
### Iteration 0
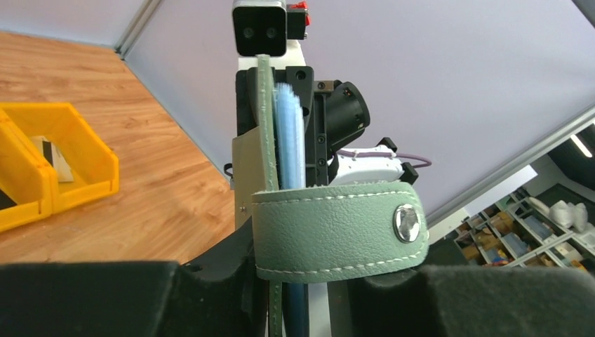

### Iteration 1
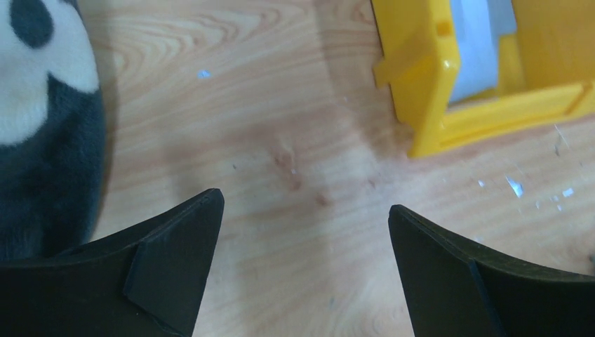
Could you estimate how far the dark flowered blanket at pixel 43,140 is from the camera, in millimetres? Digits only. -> 139
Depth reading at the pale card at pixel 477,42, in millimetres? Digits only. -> 204
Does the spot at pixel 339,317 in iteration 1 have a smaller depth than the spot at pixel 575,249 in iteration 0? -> yes
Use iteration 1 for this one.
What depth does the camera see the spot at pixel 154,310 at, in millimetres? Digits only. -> 91
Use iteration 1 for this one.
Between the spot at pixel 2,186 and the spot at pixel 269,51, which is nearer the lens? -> spot at pixel 2,186
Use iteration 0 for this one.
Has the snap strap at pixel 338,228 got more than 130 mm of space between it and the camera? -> no
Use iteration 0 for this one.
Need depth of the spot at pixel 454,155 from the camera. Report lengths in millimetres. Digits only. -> 808
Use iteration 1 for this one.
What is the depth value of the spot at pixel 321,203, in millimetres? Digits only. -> 201
